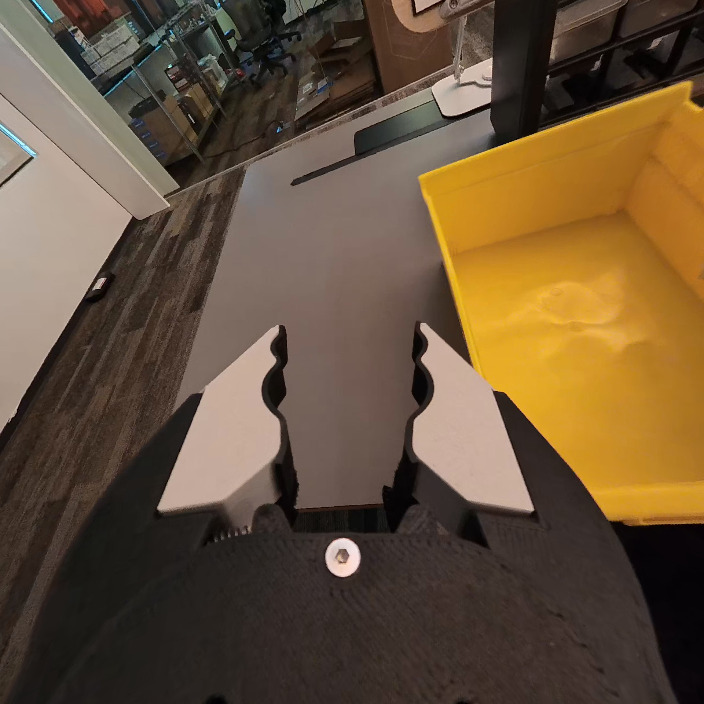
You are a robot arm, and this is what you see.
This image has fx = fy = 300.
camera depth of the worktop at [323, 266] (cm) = 43
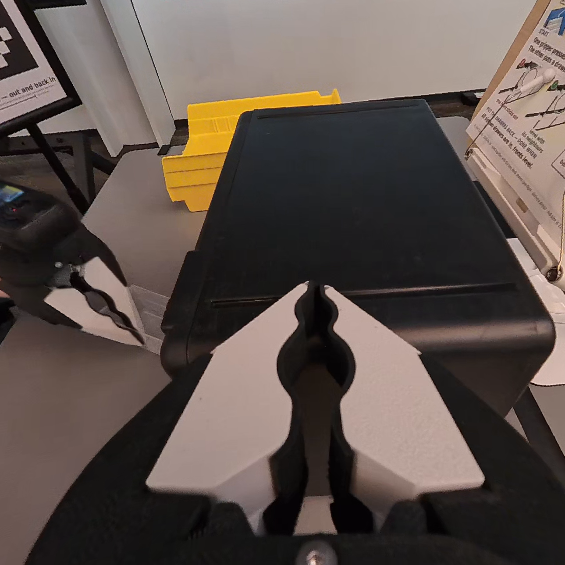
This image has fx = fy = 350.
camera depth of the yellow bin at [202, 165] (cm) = 57
